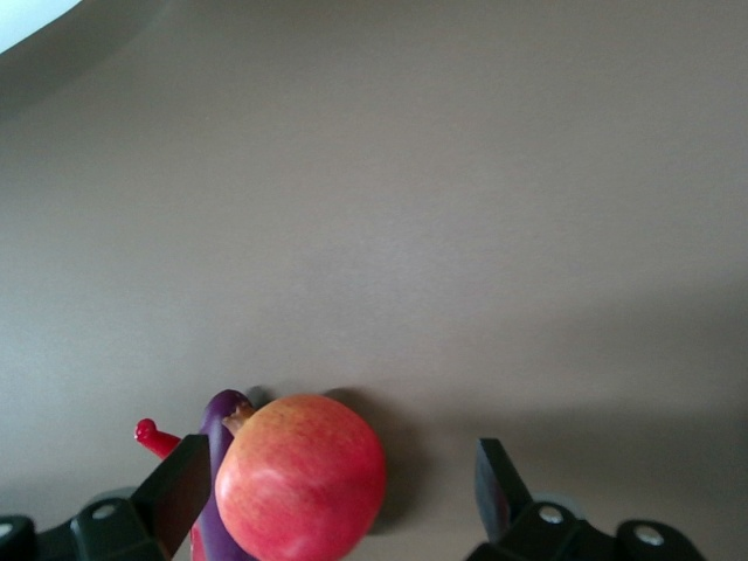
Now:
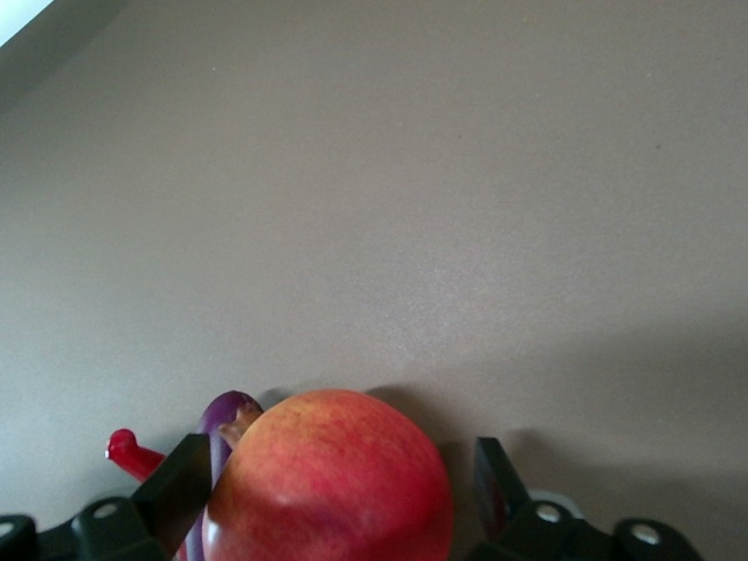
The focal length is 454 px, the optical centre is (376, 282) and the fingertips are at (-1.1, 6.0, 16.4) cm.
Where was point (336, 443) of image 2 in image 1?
[308, 436]
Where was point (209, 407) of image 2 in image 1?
[210, 403]
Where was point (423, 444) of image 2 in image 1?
[366, 434]
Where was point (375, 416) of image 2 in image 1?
[334, 416]
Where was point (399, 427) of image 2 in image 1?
[350, 423]
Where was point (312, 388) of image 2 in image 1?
[291, 391]
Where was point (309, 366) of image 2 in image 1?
[287, 368]
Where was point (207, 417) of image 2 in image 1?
[209, 411]
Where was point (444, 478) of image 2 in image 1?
[380, 455]
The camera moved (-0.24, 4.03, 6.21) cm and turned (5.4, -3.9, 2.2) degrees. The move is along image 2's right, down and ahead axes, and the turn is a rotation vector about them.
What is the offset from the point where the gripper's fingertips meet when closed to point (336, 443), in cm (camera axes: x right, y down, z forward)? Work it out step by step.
Match in image 1: (308, 436)
Lens distortion: small
Corrected for the turn = (308, 436) rotated by (-5.4, 3.9, -2.2) degrees = (344, 486)
Parallax in y = 486 - 443 = 43 px
Pixels from centre = 486 - 282 = 204 px
Depth = (focal length * move down - pixels from centre * move ahead) / parallax = (454 * 4.03 - 204 * 6.21) / 43 = (1829.62 - 1266.84) / 43 = 562.78 / 43 = 13.1 cm
Right of the camera = (x - centre x) * depth / focal length = (336 - 376) * 13.1 / 454 = -1.2 cm
Down from the camera = (y - centre y) * depth / focal length = (443 - 282) * 13.1 / 454 = 4.6 cm
From the fingertips = (right, down, depth) - fingertips = (-1.2, 4.6, 13.1) - (-1.1, 6.0, 16.4) = (-0.1, -1.4, -3.3) cm
Between the fingers? maybe
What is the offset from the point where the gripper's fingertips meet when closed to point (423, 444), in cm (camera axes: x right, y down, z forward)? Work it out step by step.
Match in image 1: (366, 434)
Lens distortion: small
Corrected for the turn = (366, 434) rotated by (-5.4, 3.9, -2.2) degrees = (404, 483)
Parallax in y = 483 - 444 = 39 px
Pixels from centre = 483 - 282 = 201 px
Depth = (focal length * move down - pixels from centre * move ahead) / parallax = (454 * 4.03 - 201 * 6.21) / 39 = (1829.62 - 1248.21) / 39 = 581.41 / 39 = 14.9 cm
Right of the camera = (x - centre x) * depth / focal length = (423 - 376) * 14.9 / 454 = 1.5 cm
Down from the camera = (y - centre y) * depth / focal length = (444 - 282) * 14.9 / 454 = 5.3 cm
From the fingertips = (right, down, depth) - fingertips = (1.5, 5.3, 14.9) - (-1.1, 6.0, 16.4) = (2.6, -0.7, -1.5) cm
Between the fingers? maybe
